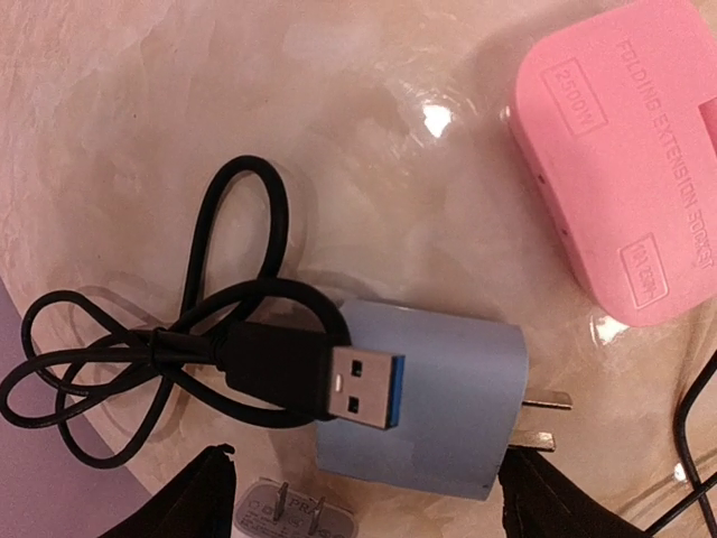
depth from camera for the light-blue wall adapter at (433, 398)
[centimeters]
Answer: 7.3
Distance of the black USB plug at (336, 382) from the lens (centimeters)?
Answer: 6.4
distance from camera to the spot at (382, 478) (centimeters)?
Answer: 8.3
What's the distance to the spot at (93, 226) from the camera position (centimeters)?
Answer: 12.4
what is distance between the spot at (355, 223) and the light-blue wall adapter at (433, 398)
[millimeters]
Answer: 46
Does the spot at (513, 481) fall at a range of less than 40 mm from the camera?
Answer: no
